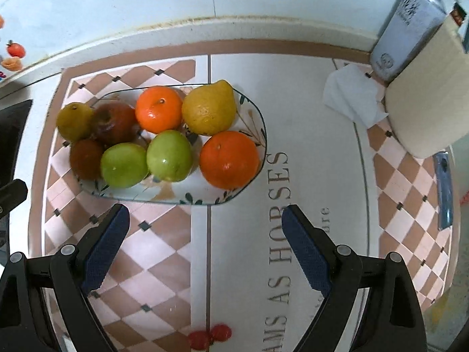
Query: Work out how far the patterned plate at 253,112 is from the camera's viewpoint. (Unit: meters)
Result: 0.252 m
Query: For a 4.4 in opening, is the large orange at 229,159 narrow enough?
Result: yes
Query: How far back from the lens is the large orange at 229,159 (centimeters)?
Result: 20.3 cm
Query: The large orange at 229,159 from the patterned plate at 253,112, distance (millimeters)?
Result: 83 mm
